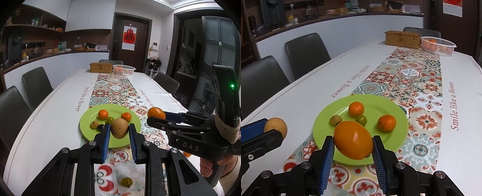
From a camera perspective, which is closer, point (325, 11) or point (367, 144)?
point (367, 144)

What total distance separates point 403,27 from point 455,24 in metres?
0.927

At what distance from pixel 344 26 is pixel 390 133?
1538mm

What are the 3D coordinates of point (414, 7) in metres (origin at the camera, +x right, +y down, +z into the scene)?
(0.775, -1.284, 1.555)

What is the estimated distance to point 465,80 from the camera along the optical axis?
1.576 feet

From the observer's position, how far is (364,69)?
60.2cm

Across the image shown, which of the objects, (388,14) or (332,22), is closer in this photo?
(332,22)

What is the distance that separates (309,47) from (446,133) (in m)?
1.115

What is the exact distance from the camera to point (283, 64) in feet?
3.037

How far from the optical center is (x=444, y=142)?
259mm

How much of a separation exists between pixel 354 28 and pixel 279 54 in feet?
3.646

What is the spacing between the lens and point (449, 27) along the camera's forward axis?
1.630m

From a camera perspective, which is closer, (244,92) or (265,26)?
(244,92)

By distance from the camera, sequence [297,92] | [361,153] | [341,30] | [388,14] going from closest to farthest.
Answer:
1. [361,153]
2. [297,92]
3. [341,30]
4. [388,14]

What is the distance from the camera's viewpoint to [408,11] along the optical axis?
1.620 metres

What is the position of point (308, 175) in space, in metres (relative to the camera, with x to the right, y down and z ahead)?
(-0.030, 0.045, 0.066)

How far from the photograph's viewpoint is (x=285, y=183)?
0.185 feet

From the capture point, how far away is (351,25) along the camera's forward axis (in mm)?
1589

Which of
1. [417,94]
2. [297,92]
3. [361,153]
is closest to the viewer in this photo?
[361,153]

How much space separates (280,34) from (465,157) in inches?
48.05

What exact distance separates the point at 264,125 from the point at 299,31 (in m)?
1.136

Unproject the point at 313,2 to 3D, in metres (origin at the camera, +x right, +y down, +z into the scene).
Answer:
(-0.609, -1.267, 1.407)

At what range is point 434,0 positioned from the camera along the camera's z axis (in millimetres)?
1492
